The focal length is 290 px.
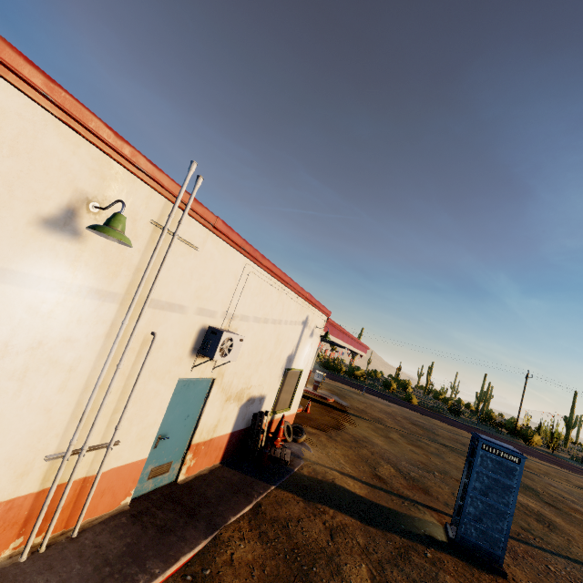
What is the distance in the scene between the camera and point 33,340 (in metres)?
3.14

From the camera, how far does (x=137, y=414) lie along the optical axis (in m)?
4.62

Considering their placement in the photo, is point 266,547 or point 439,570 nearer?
point 266,547

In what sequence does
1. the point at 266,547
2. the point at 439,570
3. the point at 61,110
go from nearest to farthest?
the point at 61,110, the point at 266,547, the point at 439,570

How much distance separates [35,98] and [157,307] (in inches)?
106

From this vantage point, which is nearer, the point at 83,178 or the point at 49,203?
the point at 49,203

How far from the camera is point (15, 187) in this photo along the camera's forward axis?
8.91ft

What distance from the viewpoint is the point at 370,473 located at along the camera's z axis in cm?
1019

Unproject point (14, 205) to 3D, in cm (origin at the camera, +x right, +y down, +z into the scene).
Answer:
(-260, -81, 273)

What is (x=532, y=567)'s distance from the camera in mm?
7531

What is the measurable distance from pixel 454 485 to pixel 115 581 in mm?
12832

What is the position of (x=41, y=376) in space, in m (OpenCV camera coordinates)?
(-2.82, 0.96, 3.29)

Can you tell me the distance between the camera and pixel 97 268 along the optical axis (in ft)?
11.6

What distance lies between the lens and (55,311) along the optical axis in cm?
325

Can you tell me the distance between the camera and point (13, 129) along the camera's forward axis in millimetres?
2605

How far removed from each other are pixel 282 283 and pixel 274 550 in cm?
546

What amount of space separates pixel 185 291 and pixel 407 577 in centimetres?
680

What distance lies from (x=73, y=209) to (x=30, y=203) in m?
0.37

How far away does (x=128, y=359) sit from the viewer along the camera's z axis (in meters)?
4.24

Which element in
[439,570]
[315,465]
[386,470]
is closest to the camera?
[439,570]

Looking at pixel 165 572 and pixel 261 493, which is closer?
pixel 165 572

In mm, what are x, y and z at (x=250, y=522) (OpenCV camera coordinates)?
(-796, 4437, 5602)

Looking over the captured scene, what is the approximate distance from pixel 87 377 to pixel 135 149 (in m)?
2.93
